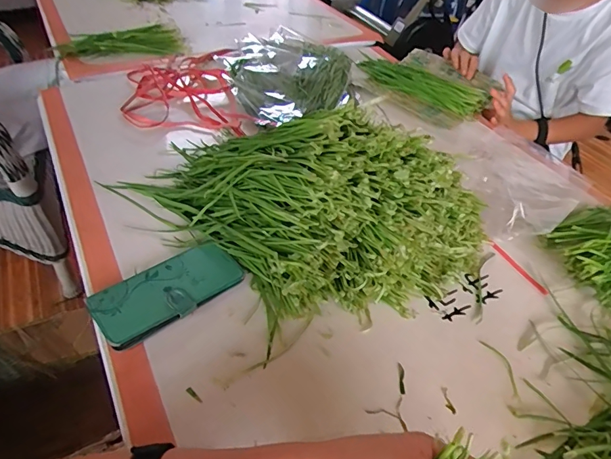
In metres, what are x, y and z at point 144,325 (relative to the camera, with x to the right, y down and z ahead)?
(-0.166, 0.099, 0.437)

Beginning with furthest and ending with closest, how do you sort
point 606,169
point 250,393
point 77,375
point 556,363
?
point 606,169 → point 77,375 → point 556,363 → point 250,393

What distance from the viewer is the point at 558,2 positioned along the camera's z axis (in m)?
0.893

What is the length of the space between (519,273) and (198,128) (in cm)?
54.3

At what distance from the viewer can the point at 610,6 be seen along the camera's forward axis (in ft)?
2.812

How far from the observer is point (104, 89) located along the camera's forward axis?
837 millimetres

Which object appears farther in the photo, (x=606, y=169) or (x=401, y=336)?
(x=606, y=169)

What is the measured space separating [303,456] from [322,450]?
0.046ft

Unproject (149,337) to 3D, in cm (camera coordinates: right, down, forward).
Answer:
(-16.2, 11.1, 44.0)

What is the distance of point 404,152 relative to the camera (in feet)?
1.598

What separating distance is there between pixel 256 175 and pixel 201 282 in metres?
0.140

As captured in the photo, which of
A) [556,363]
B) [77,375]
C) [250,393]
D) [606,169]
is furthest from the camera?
[606,169]

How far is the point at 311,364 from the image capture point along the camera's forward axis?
1.452ft

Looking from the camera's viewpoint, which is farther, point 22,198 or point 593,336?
point 22,198

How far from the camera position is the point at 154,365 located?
0.411m

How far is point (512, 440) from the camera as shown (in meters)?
0.401

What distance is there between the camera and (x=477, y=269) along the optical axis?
0.550m

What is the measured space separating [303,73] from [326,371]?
0.614 meters

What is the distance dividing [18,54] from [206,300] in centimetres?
119.4

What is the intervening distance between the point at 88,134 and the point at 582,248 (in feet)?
2.830

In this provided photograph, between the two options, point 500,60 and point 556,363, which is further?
point 500,60

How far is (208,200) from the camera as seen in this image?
0.544 metres

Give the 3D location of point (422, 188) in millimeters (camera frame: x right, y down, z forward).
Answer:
(131, -46, 474)
